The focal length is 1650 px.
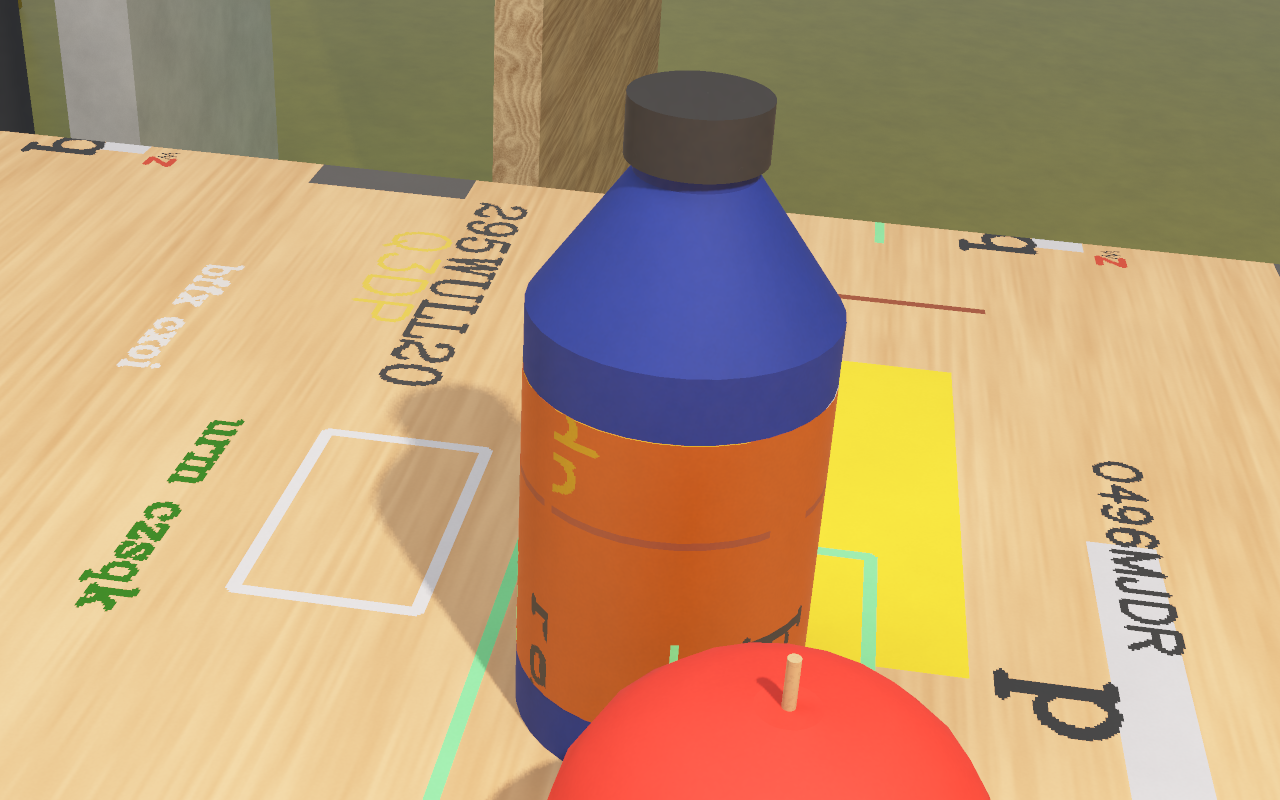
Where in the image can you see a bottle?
(671,411)

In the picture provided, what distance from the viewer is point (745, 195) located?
1.071ft

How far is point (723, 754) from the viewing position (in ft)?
0.88

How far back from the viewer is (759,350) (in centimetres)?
32.2

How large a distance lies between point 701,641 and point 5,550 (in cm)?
20.0

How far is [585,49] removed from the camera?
4.658 ft

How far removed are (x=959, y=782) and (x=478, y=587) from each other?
7.18 inches

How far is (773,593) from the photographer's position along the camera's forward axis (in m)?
0.35

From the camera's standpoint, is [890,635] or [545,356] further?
[890,635]

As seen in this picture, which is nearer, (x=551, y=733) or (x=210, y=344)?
(x=551, y=733)

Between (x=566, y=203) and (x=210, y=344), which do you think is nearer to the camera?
(x=210, y=344)

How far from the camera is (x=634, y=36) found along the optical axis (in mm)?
1753

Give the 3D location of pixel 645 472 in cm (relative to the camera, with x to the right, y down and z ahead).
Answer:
(0.1, 1.5, 33.0)

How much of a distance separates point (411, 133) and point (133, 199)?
1.84m

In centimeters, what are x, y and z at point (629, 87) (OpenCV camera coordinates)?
(-0.2, -6.2, 32.8)

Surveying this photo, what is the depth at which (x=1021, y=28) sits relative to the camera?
3.12 m

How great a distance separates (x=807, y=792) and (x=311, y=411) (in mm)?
282

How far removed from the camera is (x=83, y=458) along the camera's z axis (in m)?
0.48
